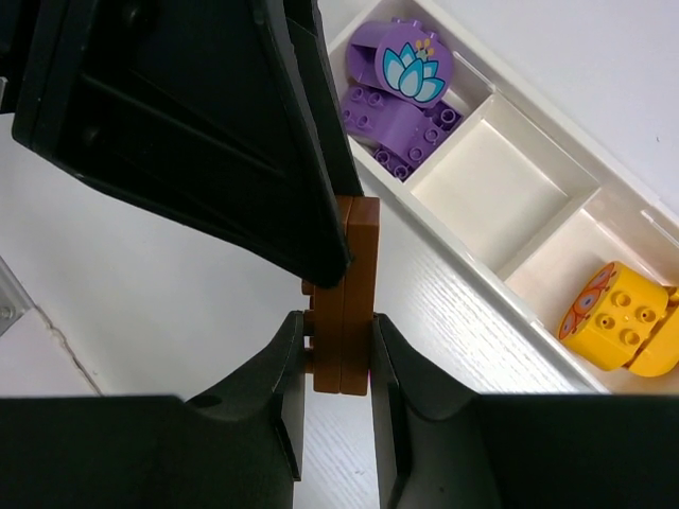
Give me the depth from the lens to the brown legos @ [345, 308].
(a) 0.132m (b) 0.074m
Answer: (a)
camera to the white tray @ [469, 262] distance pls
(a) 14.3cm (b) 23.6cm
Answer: (b)
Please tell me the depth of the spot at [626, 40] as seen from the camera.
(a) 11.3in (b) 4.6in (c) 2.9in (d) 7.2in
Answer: (a)
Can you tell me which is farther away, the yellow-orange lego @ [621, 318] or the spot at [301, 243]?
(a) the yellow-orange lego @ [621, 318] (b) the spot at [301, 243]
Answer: (a)
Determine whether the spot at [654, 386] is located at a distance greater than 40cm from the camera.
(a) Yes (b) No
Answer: (b)
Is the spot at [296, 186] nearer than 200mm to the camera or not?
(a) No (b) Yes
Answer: (b)
